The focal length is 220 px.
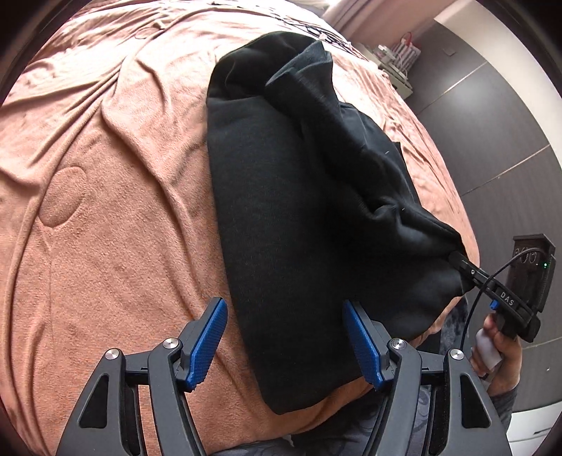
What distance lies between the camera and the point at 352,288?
11.7 centimetres

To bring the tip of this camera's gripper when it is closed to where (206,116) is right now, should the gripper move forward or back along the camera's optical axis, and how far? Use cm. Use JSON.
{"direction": "forward", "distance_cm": 5.4}

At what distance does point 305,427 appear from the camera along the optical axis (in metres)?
0.136

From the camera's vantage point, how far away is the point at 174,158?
0.501 ft

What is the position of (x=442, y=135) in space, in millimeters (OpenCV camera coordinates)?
(1152, -781, 1093)

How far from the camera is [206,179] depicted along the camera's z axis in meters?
0.163

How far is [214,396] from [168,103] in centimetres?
26.5

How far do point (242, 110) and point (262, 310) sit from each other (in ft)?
0.508

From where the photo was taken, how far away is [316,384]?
0.361 feet

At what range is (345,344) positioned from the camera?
4.45 inches

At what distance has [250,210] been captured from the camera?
0.131 meters

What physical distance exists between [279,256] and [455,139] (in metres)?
1.668

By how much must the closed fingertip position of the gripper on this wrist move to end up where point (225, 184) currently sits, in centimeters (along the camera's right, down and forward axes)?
(-3.8, -7.5, 1.0)

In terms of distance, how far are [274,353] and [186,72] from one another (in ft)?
1.046

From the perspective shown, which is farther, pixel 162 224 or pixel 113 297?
pixel 162 224

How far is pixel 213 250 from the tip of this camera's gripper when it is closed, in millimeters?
60

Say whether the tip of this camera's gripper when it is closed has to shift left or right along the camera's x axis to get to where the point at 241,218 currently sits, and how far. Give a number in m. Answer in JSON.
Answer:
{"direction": "left", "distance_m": 0.025}

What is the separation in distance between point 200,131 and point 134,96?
0.338 feet

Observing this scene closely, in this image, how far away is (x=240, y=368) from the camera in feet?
0.424

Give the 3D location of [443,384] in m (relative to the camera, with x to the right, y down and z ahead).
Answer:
(0.065, 0.057, 0.055)

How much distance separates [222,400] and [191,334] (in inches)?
2.98

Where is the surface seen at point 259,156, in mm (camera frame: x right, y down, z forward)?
(-15, -59, 139)

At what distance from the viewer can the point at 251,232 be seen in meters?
0.128

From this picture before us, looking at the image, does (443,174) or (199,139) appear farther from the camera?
(443,174)

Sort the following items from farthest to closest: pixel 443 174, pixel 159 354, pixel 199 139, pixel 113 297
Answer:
pixel 443 174 > pixel 199 139 > pixel 113 297 > pixel 159 354

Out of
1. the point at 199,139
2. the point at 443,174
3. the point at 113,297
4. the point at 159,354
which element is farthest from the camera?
the point at 443,174

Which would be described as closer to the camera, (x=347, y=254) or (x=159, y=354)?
(x=159, y=354)
